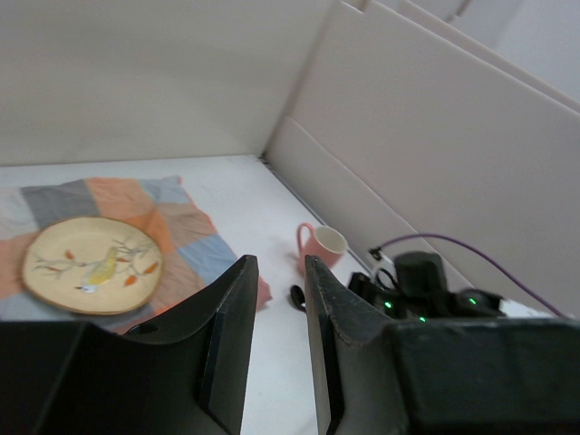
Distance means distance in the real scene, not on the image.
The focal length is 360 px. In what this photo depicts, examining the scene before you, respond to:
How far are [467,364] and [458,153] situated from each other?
2.773ft

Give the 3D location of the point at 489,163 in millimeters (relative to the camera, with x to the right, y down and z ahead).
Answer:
(417, -125, 744)

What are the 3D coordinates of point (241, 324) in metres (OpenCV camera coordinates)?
(-0.016, 0.031, 0.108)

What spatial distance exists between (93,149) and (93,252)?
0.878ft

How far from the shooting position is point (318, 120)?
3.285 ft

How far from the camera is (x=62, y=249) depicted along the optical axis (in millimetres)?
550

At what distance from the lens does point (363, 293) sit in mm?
597

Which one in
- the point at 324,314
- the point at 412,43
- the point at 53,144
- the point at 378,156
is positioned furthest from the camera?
the point at 378,156

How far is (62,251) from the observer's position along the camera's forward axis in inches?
21.54

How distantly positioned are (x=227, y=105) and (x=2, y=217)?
53.5 centimetres

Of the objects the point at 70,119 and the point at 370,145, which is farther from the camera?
the point at 370,145

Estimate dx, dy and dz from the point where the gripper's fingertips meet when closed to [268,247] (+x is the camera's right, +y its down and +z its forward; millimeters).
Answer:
(-48, 41, 657)

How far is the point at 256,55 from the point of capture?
2.747 ft

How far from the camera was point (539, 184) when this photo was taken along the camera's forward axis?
0.695 meters

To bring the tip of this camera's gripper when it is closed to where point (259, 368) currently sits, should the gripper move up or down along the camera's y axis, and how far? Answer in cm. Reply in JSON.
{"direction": "down", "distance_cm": 21.9}

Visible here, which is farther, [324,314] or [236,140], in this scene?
[236,140]

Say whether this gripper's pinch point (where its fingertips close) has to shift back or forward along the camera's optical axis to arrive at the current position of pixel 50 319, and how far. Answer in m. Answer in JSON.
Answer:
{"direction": "forward", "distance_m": 0.323}

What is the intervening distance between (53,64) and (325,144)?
64.8cm

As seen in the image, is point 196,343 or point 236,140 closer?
point 196,343

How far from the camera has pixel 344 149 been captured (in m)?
0.964

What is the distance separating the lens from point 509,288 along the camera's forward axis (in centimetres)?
76.4

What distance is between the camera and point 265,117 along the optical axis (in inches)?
40.22

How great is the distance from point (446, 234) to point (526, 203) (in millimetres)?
175

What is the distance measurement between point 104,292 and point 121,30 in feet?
1.450

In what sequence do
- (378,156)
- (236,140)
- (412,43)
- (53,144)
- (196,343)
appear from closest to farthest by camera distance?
(196,343) → (53,144) → (412,43) → (378,156) → (236,140)

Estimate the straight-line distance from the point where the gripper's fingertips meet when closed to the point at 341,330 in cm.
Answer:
8.2

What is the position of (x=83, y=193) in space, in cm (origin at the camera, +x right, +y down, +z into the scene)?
(-37.2, -5.2, 62.7)
